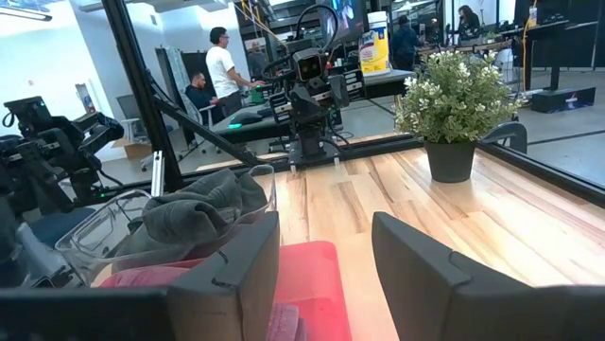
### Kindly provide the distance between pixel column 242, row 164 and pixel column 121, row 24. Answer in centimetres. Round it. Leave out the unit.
41

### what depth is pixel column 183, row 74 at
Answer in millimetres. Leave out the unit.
5387

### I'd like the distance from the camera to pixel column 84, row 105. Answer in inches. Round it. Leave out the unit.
188

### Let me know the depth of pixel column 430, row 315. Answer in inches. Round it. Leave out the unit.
3

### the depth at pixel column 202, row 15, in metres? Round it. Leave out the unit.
5.11

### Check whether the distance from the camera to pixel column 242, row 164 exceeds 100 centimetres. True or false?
False.

